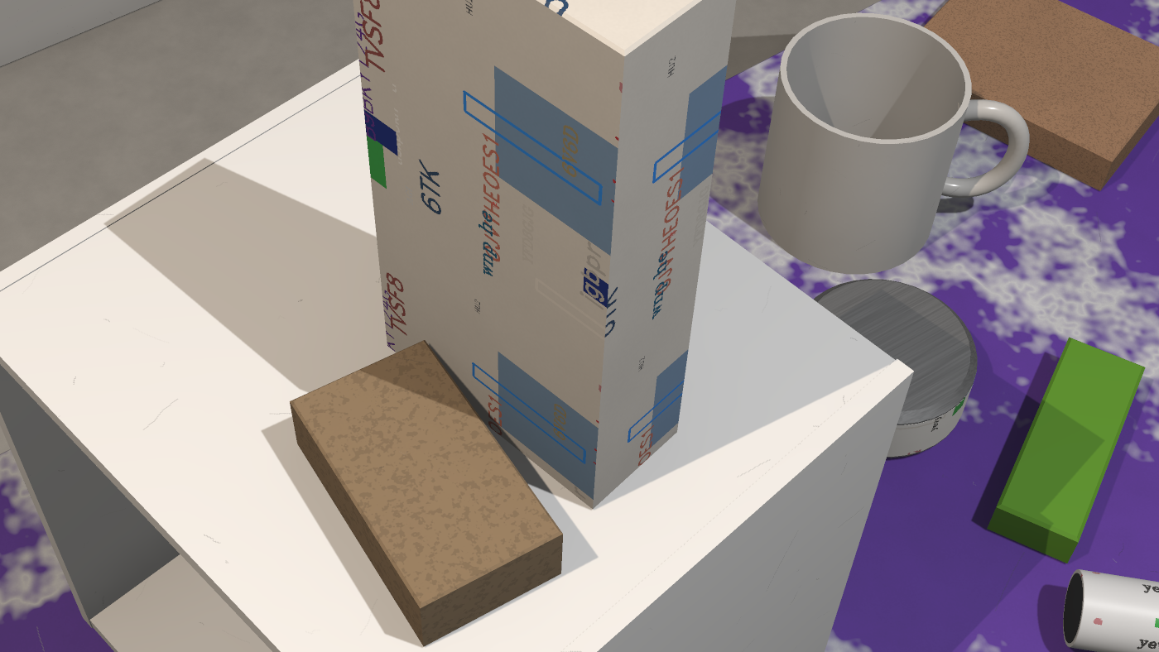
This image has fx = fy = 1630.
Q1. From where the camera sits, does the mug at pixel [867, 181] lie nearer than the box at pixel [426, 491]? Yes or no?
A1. No

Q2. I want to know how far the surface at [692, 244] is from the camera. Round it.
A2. 17in

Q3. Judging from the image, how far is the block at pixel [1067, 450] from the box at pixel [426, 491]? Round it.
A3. 15in

